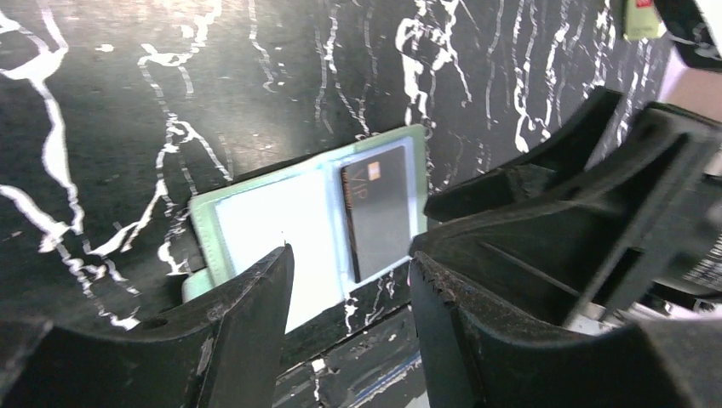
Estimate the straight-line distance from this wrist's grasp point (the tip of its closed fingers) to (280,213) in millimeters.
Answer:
67

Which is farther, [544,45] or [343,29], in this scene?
[544,45]

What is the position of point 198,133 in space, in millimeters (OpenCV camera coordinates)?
(-73, -35, 173)

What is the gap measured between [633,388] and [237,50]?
0.18 meters

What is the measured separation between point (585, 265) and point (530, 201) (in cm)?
3.7

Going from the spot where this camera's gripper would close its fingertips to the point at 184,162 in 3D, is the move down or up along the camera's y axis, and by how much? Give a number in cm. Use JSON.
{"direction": "up", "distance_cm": 3.9}

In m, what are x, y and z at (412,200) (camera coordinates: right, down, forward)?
(0.042, -0.005, 0.265)

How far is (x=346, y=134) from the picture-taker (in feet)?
0.74

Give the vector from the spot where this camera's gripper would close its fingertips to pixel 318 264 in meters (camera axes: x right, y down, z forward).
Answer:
(-0.020, 0.018, 0.079)

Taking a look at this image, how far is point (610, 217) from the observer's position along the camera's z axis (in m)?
0.15

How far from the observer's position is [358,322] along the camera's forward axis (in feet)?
0.93

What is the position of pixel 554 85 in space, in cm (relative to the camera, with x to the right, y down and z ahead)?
(19.7, -12.0, 35.8)

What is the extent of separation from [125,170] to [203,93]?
4.8 cm

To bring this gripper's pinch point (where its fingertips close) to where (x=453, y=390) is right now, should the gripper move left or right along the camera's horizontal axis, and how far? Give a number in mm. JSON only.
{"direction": "right", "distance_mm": 24}

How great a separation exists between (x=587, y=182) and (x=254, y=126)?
154mm

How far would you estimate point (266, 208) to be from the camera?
0.646ft

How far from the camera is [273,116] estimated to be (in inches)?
7.59

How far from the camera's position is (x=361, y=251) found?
24.7 centimetres

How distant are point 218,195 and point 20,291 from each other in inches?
3.42

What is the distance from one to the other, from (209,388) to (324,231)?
160 mm

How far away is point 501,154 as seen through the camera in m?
0.34

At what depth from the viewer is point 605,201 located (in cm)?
14.7

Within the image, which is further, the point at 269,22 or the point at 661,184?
the point at 269,22

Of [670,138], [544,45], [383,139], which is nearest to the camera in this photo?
[670,138]

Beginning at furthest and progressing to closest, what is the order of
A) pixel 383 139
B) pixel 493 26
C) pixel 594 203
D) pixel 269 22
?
1. pixel 493 26
2. pixel 383 139
3. pixel 269 22
4. pixel 594 203

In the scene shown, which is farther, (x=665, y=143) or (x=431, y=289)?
(x=665, y=143)

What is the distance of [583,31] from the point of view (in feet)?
1.18
